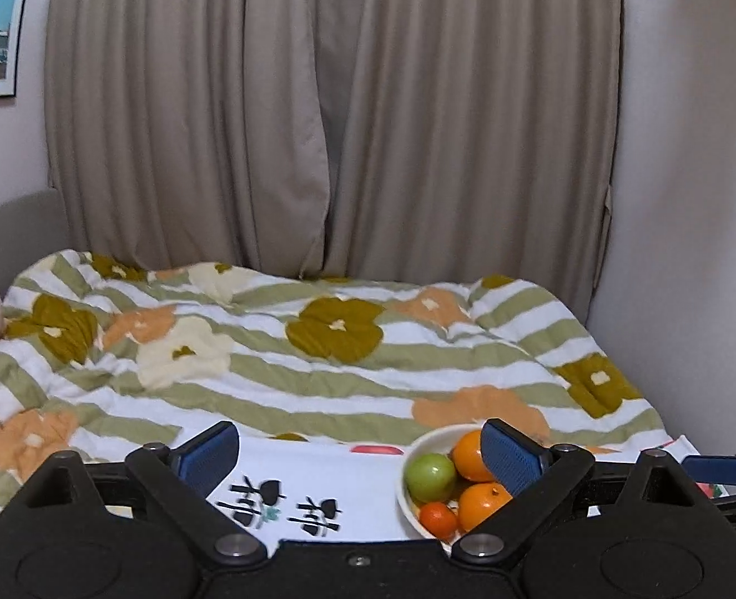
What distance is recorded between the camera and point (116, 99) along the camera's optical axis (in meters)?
1.18

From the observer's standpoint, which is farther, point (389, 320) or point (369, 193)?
point (369, 193)

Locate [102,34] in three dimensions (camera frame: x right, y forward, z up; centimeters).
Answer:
(-98.2, 107.8, 103.0)

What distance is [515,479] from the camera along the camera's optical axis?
0.349 feet

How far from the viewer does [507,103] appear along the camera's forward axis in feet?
4.03

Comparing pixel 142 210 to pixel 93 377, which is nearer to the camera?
pixel 93 377

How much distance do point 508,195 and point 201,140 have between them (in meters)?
1.06

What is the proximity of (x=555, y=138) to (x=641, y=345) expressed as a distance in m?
0.76

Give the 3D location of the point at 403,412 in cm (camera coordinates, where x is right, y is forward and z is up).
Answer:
(7.2, 80.2, -22.4)

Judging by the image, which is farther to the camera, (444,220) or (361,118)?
(444,220)

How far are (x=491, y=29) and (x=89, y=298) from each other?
5.106 ft

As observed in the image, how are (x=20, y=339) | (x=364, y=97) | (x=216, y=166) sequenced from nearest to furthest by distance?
(x=20, y=339) → (x=364, y=97) → (x=216, y=166)

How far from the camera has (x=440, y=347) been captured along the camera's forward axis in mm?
970

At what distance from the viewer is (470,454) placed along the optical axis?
372mm

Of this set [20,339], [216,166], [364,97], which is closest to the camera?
[20,339]

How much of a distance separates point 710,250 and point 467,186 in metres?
0.83

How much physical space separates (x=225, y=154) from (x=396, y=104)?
1.945 ft

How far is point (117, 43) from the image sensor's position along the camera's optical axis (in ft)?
3.57

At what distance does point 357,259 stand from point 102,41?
132.7cm

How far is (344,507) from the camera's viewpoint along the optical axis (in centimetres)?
39.1

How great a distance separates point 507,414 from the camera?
800mm

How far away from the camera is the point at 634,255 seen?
117.7cm

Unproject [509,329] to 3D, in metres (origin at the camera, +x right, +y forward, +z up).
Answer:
(0.412, 1.157, -0.082)
